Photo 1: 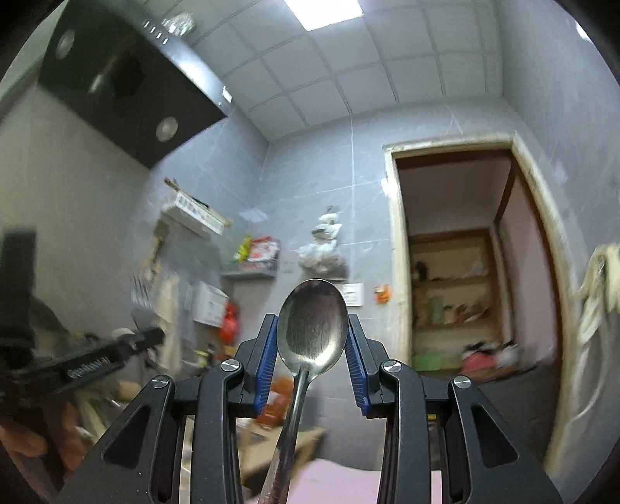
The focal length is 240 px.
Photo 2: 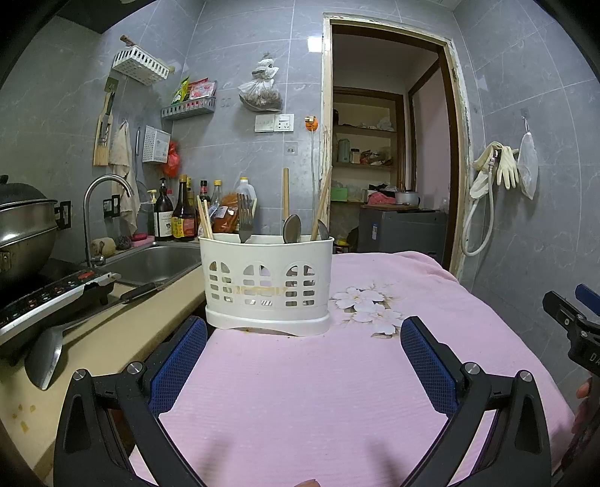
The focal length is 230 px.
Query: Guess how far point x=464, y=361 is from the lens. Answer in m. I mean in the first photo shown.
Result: Around 1.39 metres.
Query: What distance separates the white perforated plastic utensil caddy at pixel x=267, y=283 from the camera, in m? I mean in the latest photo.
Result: Close to 0.28 metres.
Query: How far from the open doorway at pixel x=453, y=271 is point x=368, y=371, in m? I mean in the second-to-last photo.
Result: Around 2.24 metres.
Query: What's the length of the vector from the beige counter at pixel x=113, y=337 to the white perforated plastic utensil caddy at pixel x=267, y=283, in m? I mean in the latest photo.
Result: It comes to 0.24 metres.
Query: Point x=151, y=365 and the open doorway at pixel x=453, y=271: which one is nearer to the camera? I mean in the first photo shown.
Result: Point x=151, y=365 sits closer.
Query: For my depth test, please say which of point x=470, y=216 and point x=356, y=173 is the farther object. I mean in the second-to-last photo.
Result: The farther one is point x=470, y=216.
